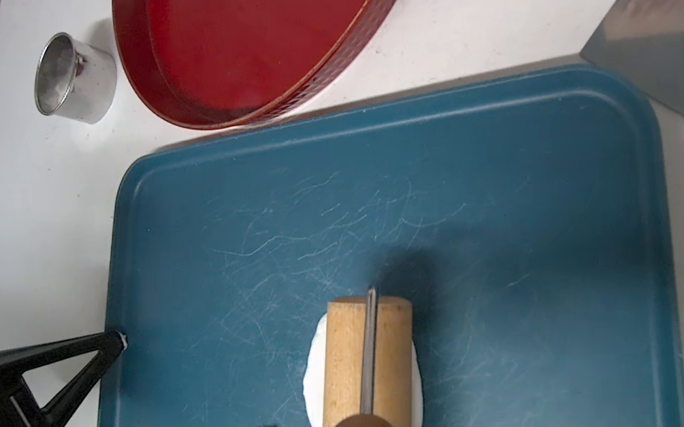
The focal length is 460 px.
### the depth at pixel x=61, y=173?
About 19.1 in

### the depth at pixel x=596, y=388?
About 7.0 in

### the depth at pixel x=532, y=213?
About 7.8 in

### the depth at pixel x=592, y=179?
About 7.3 in

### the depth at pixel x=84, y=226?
About 17.6 in

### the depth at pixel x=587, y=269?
About 7.2 in

